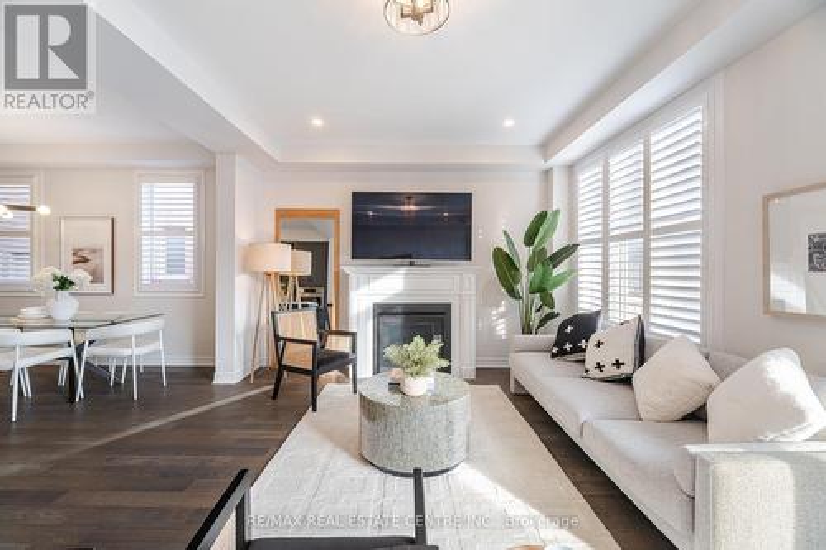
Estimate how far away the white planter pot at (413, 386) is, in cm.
239.6
